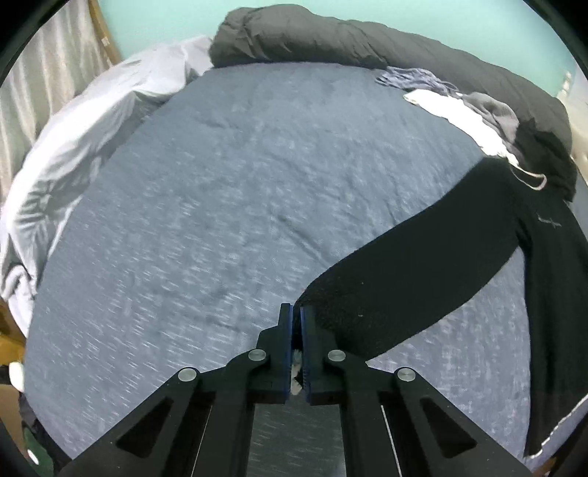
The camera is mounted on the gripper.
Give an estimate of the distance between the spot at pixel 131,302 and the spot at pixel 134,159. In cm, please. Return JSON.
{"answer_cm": 29.7}
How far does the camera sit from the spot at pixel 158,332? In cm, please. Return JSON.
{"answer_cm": 18.6}
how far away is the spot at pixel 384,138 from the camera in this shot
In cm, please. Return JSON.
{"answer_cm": 35.1}
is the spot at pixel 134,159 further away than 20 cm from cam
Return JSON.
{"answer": true}
